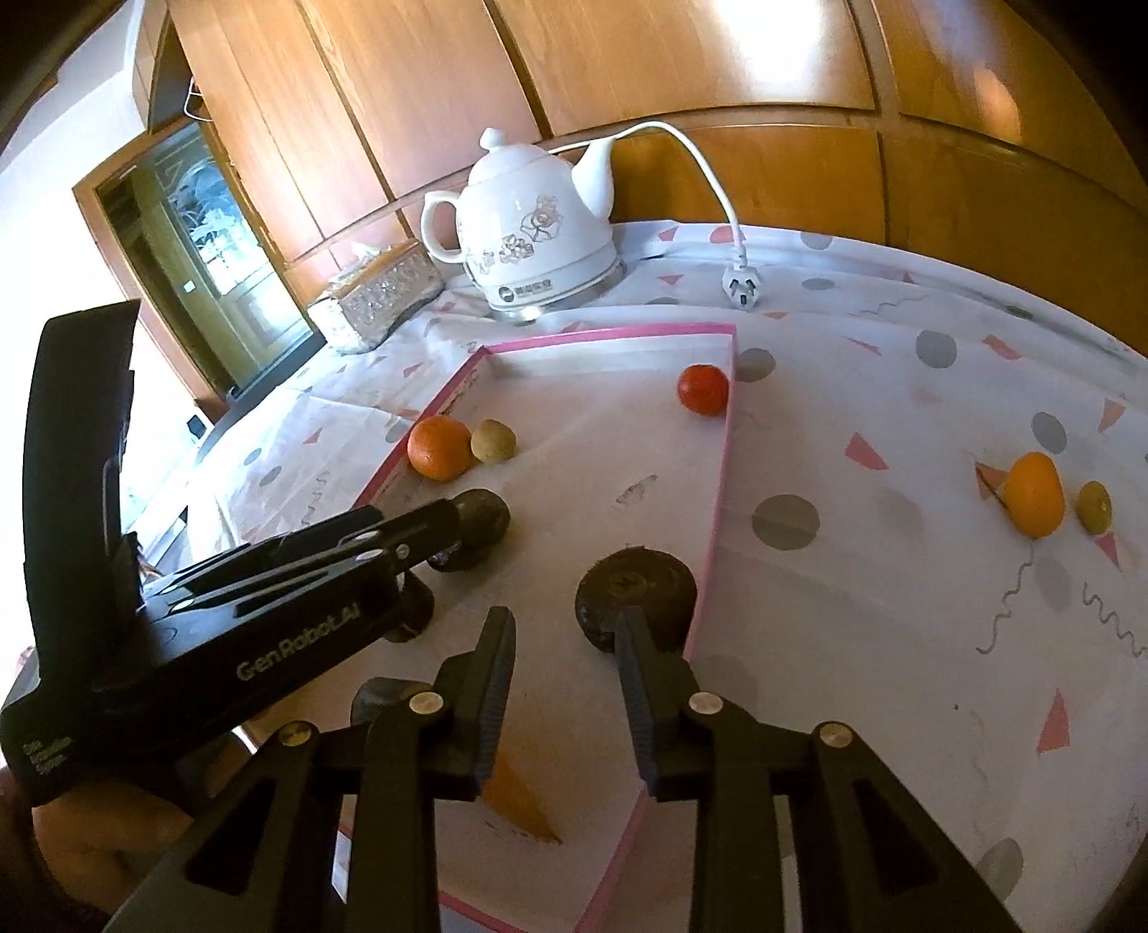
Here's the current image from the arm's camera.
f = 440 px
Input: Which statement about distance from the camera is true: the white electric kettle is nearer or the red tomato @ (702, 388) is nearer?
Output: the red tomato is nearer
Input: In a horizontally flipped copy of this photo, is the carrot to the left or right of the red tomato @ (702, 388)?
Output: right
